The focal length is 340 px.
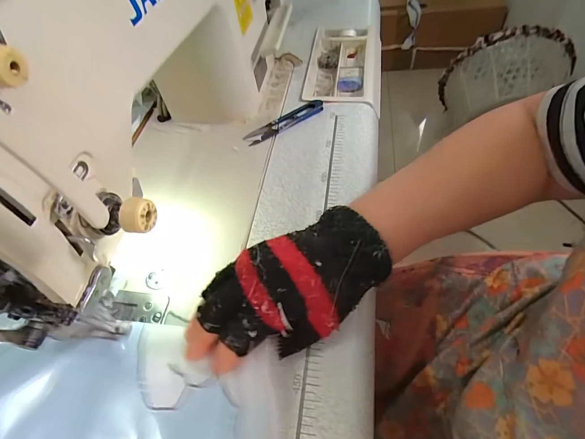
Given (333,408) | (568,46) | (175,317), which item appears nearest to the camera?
(333,408)

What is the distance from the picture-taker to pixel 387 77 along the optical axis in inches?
66.42

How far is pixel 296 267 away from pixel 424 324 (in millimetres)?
252

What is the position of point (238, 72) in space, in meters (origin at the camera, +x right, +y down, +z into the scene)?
(-0.062, -0.167, 0.388)

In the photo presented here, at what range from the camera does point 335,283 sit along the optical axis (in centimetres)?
23.1

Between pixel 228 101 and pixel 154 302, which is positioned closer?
pixel 154 302

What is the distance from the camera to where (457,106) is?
125.9 cm

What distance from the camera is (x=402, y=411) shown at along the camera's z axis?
41.6cm

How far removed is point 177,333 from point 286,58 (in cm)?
40.6

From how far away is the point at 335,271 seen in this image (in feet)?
0.765

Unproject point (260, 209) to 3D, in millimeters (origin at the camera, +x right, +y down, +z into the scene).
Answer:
(-32, -10, 343)

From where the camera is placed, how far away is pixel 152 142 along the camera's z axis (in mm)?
424

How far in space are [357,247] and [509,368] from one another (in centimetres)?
21.0

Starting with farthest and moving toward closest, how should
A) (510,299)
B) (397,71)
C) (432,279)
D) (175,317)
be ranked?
(397,71) → (432,279) → (510,299) → (175,317)

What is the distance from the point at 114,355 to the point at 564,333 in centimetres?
32.2

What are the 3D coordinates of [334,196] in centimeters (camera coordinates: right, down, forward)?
(4.3, -2.3, 34.5)

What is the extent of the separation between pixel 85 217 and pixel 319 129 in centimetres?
28.2

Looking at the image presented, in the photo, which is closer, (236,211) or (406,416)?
(236,211)

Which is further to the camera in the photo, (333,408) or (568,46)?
(568,46)

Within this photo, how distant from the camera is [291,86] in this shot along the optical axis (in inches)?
18.12

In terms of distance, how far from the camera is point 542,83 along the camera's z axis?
107.3 centimetres

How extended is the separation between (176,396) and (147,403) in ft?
0.068

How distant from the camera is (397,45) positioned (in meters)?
1.568
